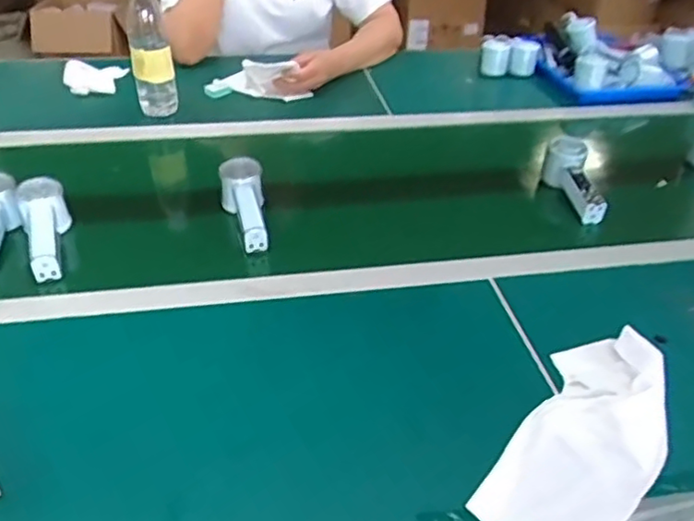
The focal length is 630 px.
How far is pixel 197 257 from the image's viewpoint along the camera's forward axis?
1.262 meters

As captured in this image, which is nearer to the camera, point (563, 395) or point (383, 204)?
point (563, 395)

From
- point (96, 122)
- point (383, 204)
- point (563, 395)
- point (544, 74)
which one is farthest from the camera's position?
point (383, 204)

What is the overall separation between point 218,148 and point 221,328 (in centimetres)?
89.3

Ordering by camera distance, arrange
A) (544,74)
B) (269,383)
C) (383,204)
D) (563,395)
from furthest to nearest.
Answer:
(383,204) > (544,74) > (269,383) > (563,395)

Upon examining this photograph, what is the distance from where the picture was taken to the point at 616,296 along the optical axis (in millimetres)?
824

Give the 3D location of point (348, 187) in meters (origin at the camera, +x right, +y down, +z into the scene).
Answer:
(0.004, -0.187, 1.604)

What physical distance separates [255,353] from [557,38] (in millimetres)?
1105

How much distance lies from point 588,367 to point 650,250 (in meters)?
0.290

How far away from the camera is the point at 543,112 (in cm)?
146.3

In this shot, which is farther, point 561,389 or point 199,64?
point 199,64

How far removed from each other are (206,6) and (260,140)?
1.401 ft

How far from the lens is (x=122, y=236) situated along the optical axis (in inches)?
48.90

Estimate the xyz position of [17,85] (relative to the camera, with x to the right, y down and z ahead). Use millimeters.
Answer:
(-653, -346, 1244)

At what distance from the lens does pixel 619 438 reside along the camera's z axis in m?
0.547

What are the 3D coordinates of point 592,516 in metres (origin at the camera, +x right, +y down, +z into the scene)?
(0.212, 0.221, 0.543)

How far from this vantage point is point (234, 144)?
4.965 feet

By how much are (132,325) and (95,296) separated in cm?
6.0

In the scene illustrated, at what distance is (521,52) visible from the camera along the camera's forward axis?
133.9 cm

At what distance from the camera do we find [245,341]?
0.734 meters

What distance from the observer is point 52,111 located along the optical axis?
1.241 m

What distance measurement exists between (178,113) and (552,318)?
779 millimetres

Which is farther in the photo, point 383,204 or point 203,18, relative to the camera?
point 383,204
